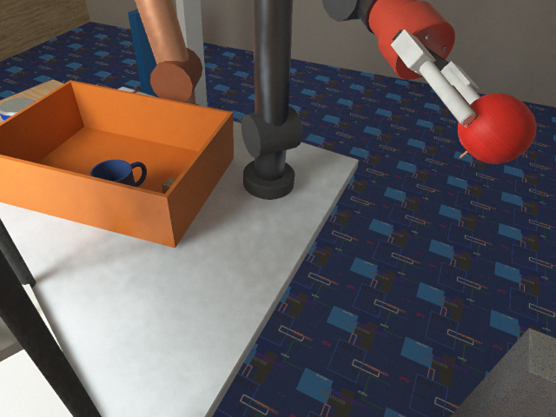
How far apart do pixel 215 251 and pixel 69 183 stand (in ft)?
0.898

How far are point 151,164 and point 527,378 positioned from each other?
89.4cm

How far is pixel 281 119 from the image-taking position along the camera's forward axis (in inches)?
29.12

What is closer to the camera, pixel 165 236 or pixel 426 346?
pixel 165 236

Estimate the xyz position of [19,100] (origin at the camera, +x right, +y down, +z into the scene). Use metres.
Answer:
(-0.558, -0.233, 0.859)

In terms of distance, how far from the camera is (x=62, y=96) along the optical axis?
89.9 cm

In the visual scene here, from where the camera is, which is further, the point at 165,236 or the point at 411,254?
the point at 411,254

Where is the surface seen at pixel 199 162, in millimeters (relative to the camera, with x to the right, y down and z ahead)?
(-146, -84, 737)

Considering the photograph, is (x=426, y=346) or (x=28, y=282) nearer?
(x=28, y=282)

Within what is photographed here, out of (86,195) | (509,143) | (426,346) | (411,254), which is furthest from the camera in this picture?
(411,254)

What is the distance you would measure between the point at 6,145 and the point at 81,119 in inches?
8.58

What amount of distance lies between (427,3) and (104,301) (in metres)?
0.606

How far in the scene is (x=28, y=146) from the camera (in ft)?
2.752

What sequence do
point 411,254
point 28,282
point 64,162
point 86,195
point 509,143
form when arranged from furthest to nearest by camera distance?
point 411,254
point 64,162
point 86,195
point 28,282
point 509,143

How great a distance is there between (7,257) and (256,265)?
14.97 inches

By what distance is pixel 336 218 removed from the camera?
2100 millimetres

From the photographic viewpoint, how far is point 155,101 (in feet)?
2.900

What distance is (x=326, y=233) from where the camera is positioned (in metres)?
2.014

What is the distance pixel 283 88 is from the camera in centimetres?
70.6

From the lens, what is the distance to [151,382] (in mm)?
540

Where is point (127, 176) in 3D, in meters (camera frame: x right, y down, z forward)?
(-0.278, -0.058, 0.734)

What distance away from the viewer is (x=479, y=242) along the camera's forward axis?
2029 mm

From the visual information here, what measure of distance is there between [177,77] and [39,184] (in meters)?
0.369
